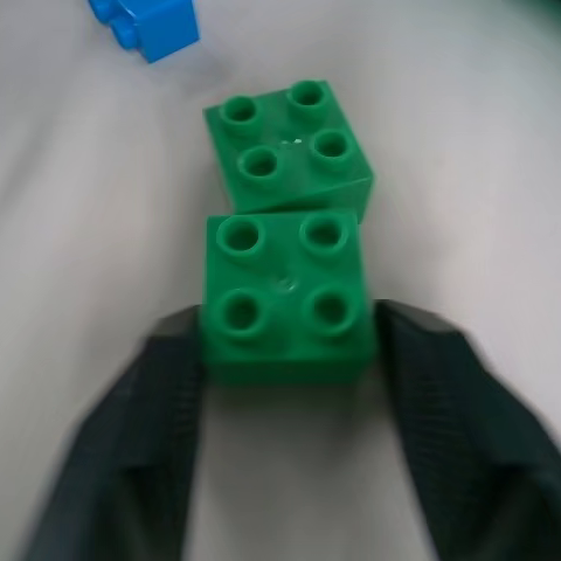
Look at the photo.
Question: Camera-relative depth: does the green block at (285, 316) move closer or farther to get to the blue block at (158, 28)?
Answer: farther

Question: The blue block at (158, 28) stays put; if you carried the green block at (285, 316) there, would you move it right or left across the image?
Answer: left

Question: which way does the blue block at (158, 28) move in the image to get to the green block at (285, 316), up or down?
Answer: down

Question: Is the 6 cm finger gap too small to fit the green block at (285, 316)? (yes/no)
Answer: no

